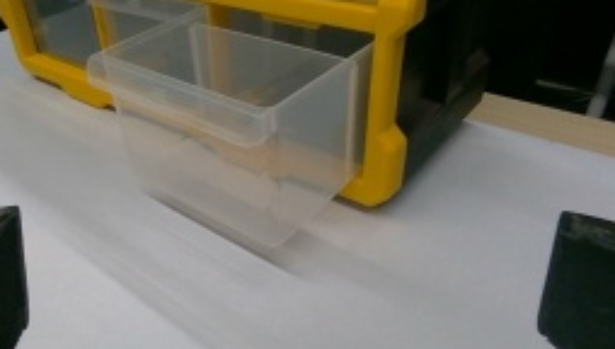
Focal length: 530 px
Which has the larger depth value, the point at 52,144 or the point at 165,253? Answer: point at 52,144
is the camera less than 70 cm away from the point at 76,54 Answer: Yes.
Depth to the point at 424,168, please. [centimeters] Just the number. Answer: 36.1
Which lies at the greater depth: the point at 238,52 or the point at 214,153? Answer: point at 238,52
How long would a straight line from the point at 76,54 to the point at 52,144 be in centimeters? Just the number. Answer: 9.9
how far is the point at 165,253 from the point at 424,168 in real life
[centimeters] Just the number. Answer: 17.8
